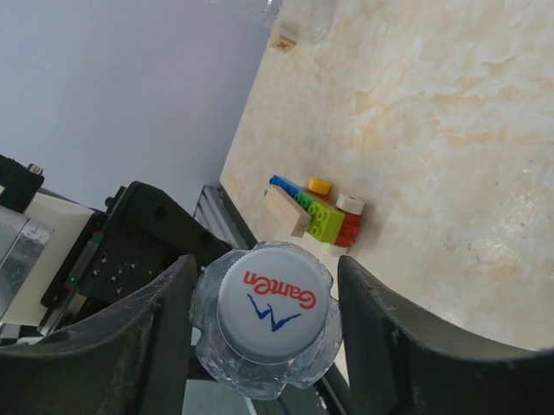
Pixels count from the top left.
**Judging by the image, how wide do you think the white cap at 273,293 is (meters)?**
0.033 meters

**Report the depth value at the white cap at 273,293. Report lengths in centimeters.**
11.4 centimeters

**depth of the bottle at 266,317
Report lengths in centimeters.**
11.2 centimeters

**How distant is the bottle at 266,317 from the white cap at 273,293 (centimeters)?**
0.7 centimeters

